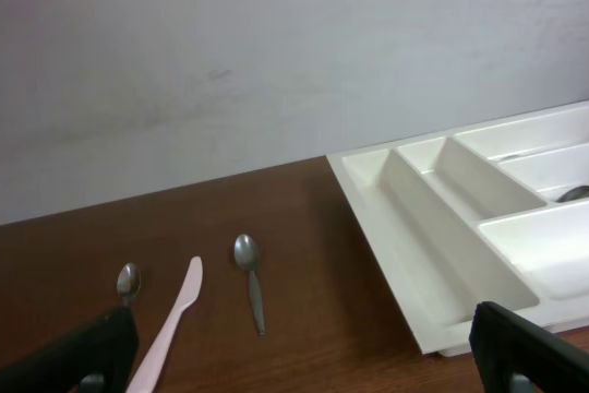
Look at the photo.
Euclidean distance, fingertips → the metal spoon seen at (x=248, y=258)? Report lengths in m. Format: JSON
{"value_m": 0.306}

